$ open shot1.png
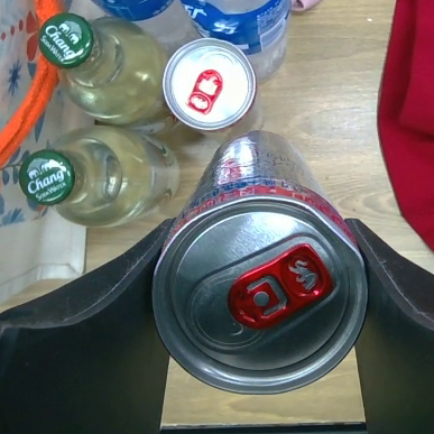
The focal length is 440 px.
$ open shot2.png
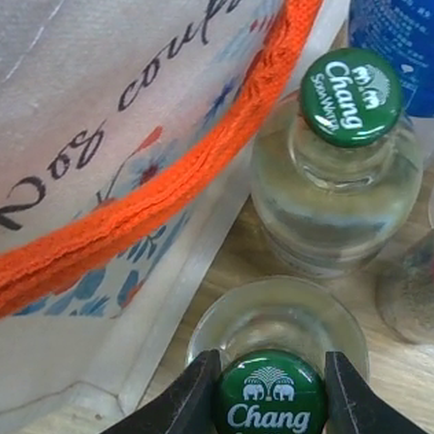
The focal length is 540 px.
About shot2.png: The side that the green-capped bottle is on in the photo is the right.
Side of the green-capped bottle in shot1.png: left.
